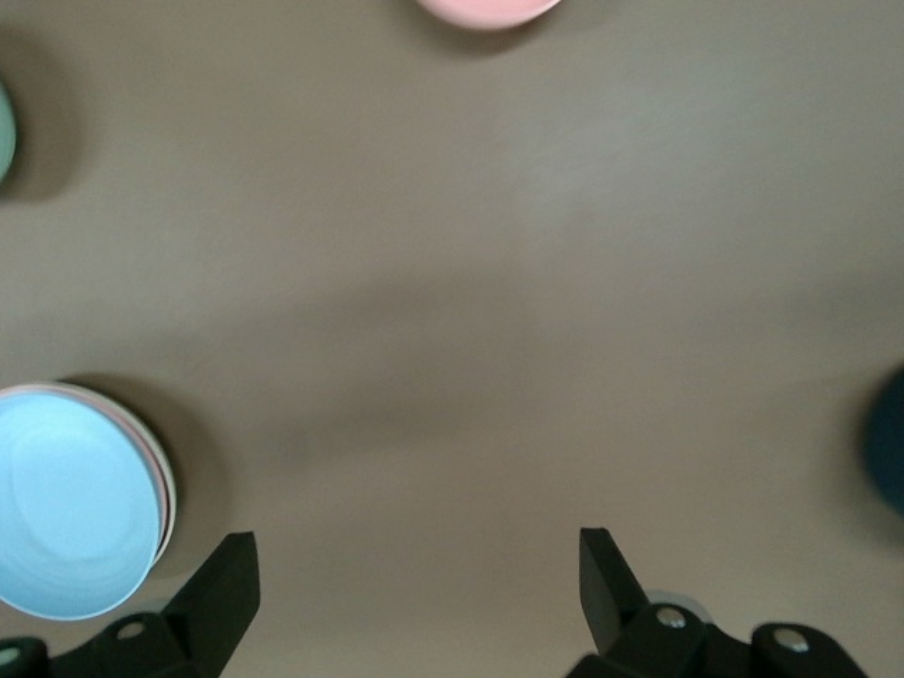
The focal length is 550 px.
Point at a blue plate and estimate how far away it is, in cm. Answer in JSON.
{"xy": [79, 509], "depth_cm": 47.5}
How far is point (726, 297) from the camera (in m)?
0.422
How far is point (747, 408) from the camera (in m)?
0.438
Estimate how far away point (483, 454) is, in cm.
46.2
